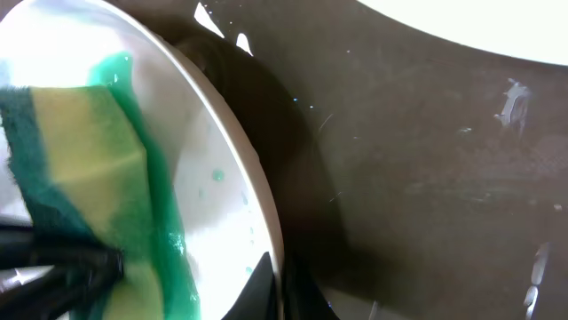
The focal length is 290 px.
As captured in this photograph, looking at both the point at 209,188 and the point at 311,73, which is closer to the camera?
the point at 311,73

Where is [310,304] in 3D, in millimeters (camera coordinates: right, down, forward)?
(6, 31, 60)

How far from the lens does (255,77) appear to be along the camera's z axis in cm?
9.6

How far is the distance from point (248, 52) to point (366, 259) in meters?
0.077

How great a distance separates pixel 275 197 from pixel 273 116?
29mm

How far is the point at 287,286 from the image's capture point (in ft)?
0.242

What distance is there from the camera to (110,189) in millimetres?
118

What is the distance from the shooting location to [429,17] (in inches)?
2.71

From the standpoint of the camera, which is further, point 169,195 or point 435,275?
point 169,195

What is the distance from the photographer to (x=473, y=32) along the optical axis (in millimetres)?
65

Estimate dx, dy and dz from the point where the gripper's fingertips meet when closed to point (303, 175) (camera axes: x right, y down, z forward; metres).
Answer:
(0.008, -0.029, 0.000)

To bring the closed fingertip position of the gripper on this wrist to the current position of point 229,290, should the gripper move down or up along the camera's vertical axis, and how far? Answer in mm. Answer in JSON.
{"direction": "down", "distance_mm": 20}

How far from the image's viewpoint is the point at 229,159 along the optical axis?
10.5 centimetres

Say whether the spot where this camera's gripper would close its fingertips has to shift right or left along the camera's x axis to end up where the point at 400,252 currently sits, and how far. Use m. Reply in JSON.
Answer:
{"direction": "right", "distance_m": 0.036}

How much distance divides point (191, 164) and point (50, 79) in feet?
0.321

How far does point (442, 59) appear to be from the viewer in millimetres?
71

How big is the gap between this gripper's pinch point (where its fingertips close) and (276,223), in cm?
1.4

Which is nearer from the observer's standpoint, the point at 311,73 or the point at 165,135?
the point at 311,73

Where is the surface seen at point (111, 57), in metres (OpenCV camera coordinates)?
(-0.073, -0.044, 0.123)

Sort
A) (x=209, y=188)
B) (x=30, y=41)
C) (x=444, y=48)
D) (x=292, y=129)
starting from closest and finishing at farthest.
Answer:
(x=444, y=48)
(x=292, y=129)
(x=209, y=188)
(x=30, y=41)

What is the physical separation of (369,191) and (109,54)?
12.0 centimetres

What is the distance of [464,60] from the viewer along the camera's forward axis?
69 millimetres

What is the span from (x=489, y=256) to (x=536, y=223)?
0.044 feet

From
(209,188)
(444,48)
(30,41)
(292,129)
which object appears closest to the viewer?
(444,48)

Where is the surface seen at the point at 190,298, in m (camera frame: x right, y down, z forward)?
(-0.042, 0.064, 0.132)

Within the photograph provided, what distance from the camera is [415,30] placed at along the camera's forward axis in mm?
72

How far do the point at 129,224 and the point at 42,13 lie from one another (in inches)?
4.22
